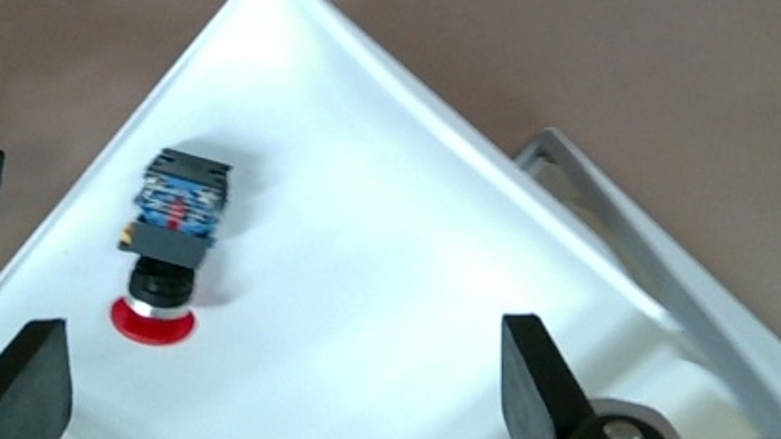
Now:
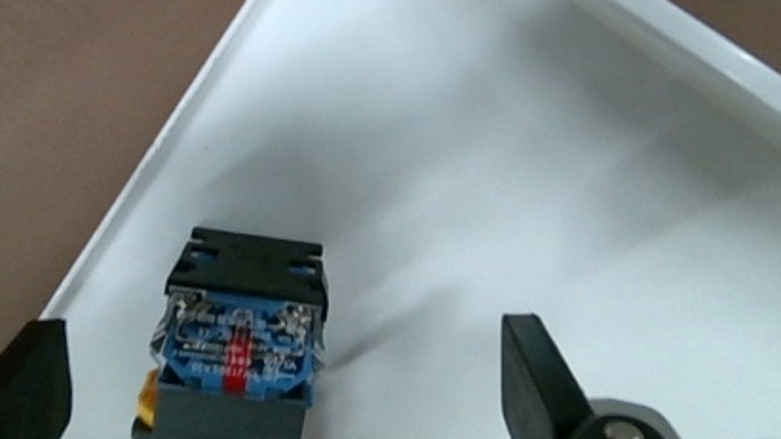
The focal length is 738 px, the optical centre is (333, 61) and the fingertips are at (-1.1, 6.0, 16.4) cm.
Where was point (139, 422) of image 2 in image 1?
[123, 242]
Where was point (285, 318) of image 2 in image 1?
[203, 195]
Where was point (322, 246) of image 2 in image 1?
[231, 166]
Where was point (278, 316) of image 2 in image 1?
[200, 193]
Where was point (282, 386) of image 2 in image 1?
[196, 230]
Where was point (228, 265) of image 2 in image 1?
[178, 166]
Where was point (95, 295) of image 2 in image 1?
[106, 177]
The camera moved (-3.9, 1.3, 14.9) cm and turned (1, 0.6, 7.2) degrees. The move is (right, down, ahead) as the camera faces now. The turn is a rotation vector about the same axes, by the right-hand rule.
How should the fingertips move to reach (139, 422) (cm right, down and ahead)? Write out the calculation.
Match in image 1: (123, 242)
Lens distortion: small
Without the rotation = (123, 242) rotated by (-1, -0.6, -7.2) degrees = (139, 282)
Disparity in y = 282 - 422 = -140 px
Pixels from centre = 282 - 61 = 221 px
Depth = (focal length * move down - pixels from centre * move ahead) / disparity = (738 * 1.3 - 221 * 14.9) / (-140) = (959.4 - 3292.9) / (-140) = -2333.5 / (-140) = 16.7 cm
Right of the camera = (x - centre x) * depth / focal length = (139 - 333) * 16.7 / 738 = -4.4 cm
Down from the camera = (y - centre y) * depth / focal length = (422 - 61) * 16.7 / 738 = 8.2 cm
From the fingertips = (right, down, depth) - fingertips = (-4.4, 8.2, 16.7) - (-1.1, 6.0, 16.4) = (-3.3, 2.2, 0.3) cm
Would the fingertips close on that exact spot? no
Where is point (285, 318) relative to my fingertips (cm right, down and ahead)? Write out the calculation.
Match in image 1: (203, 195)
Lens distortion: small
Without the rotation = (203, 195) rotated by (-1, -0.6, -7.2) degrees = (213, 224)
Disparity in y = 224 - 318 = -94 px
Pixels from centre = 224 - 61 = 163 px
Depth = (focal length * move down - pixels from centre * move ahead) / disparity = (738 * 1.3 - 163 * 14.9) / (-94) = (959.4 - 2428.7) / (-94) = -1469.3 / (-94) = 15.6 cm
Right of the camera = (x - centre x) * depth / focal length = (285 - 333) * 15.6 / 738 = -1.0 cm
Down from the camera = (y - centre y) * depth / focal length = (318 - 61) * 15.6 / 738 = 5.4 cm
From the fingertips = (right, down, depth) - fingertips = (-1.0, 5.4, 15.6) - (-1.1, 6.0, 16.4) = (0.1, -0.6, -0.8) cm
Would the fingertips close on that exact spot? yes
